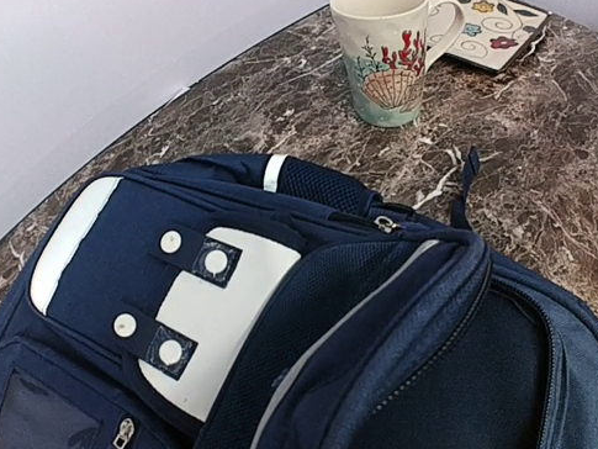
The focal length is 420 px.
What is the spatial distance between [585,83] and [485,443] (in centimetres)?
47.7

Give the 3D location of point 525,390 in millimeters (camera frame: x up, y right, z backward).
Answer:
(-73, 100, -159)

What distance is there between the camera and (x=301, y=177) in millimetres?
302

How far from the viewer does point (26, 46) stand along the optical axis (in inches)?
15.98

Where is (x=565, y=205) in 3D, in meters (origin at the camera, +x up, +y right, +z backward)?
(0.020, 0.246, -0.339)

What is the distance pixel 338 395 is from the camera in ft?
0.304

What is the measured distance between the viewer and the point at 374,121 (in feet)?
1.450

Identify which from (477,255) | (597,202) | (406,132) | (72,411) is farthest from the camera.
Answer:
(406,132)

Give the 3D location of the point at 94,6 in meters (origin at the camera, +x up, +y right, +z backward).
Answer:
(0.272, -0.254, -0.439)

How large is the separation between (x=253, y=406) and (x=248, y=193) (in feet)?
0.466

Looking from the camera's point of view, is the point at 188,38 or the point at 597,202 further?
the point at 188,38

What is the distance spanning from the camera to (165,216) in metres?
0.276

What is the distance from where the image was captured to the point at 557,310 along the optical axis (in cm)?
16.6

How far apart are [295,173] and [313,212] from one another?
56mm

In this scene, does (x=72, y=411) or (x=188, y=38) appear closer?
(x=72, y=411)

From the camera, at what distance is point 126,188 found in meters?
0.293

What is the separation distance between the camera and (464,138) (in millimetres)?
411

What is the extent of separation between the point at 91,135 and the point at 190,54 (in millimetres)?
182

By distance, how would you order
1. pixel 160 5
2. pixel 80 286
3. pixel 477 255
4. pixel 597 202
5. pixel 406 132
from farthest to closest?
pixel 160 5 → pixel 406 132 → pixel 597 202 → pixel 80 286 → pixel 477 255

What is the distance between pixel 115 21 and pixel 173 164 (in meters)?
0.295

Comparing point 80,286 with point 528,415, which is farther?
point 80,286

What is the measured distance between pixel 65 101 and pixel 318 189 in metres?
0.396

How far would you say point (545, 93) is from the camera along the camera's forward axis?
0.430 m
